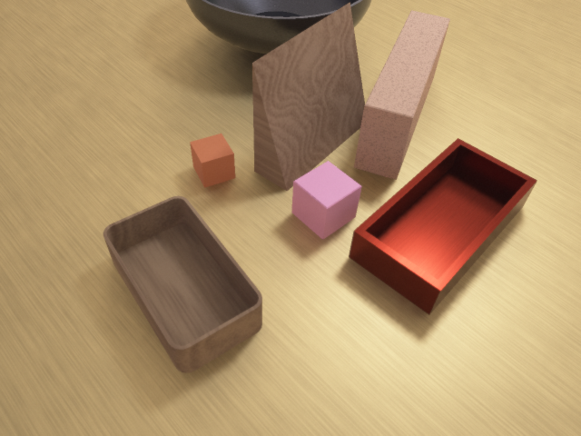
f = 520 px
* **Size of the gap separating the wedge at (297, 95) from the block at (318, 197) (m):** 0.020
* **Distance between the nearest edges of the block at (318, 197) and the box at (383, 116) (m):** 0.039
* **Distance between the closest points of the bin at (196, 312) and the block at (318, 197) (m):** 0.071
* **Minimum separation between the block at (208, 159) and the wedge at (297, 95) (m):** 0.017
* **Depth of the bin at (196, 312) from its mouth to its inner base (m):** 0.028
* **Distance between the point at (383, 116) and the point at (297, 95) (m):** 0.067
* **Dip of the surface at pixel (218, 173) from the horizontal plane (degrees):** 90
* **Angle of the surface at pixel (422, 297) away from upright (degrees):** 0
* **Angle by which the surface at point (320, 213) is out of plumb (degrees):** 0
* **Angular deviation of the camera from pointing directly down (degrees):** 41
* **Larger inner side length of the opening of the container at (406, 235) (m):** 0.127
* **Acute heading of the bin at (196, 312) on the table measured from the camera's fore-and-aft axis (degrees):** 38
